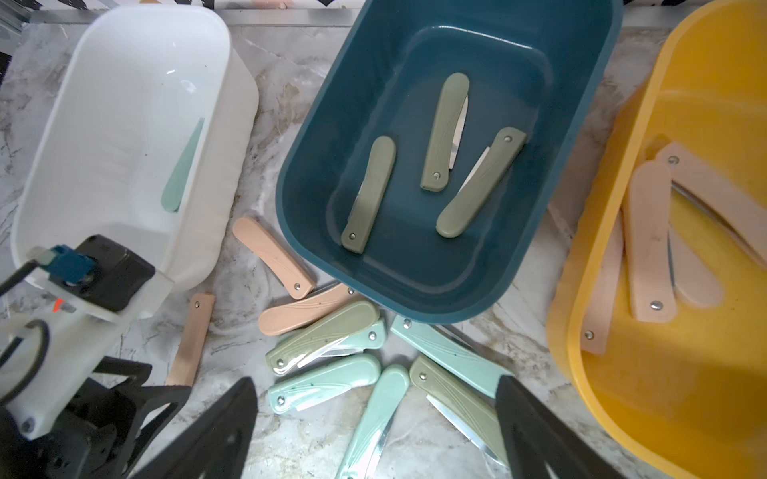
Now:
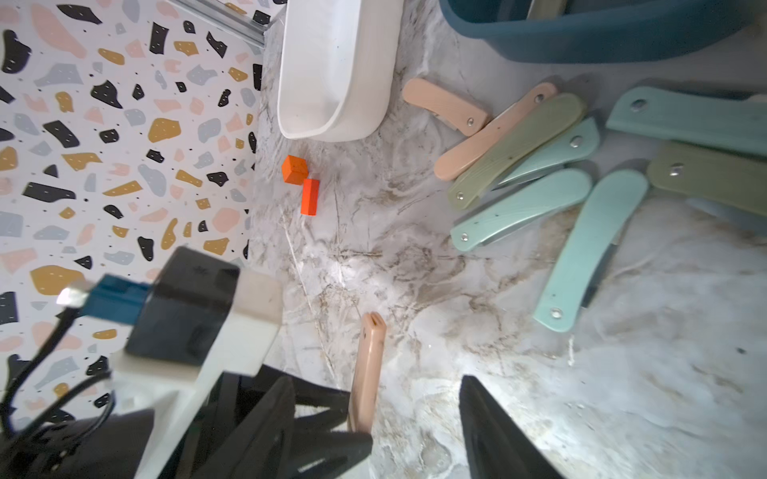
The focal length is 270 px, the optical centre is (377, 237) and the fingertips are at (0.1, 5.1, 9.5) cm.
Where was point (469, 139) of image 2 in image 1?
[295, 304]
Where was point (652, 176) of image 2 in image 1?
[412, 377]
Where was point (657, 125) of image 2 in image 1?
[415, 341]
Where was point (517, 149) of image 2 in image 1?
[331, 335]
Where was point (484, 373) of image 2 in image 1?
out of view
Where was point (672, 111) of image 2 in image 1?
[422, 335]
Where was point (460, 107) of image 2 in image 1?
[289, 269]
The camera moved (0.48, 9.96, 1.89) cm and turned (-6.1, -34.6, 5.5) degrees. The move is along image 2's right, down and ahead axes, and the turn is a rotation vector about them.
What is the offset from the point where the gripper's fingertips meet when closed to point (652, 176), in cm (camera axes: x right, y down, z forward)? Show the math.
Match in image 1: (412, 377)
Lens distortion: small, but non-square pixels can throw off triangulation
Depth ≈ 13.9 cm
Right of the camera = (x − centre x) × depth ÷ focal length = (652 − 377) × 13.9 ÷ 270 = 14.2 cm
Down from the camera = (y − centre y) × depth ÷ focal length = (176 − 237) × 13.9 ÷ 270 = -3.1 cm
Offset = (right, down, depth) − fingertips = (14.2, -3.1, 13.9) − (0.1, 5.1, 9.5) = (14.1, -8.2, 4.4) cm
Between the fingers? no
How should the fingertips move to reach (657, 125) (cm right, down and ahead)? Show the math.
Match in image 1: (415, 341)
Lens distortion: small, but non-square pixels can throw off triangulation
Depth ≈ 13.8 cm
Right of the camera ≈ 14.4 cm
Down from the camera ≈ -5.4 cm
Offset = (right, down, depth) − fingertips = (14.4, -5.4, 13.8) − (0.1, 5.1, 9.5) = (14.3, -10.5, 4.3) cm
Between the fingers? no
